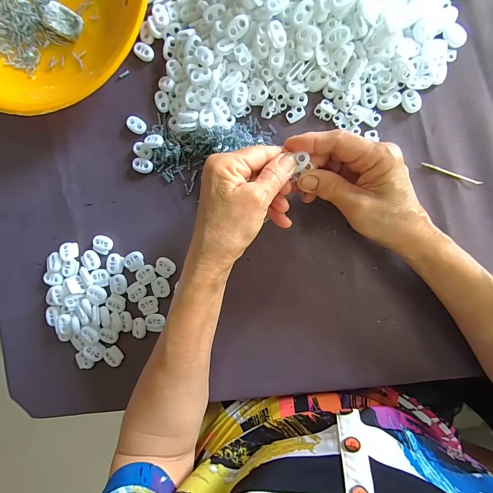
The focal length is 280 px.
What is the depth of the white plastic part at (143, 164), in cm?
30.7
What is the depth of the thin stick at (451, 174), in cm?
27.0
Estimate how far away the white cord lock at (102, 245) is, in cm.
31.6
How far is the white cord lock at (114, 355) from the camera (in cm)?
31.4
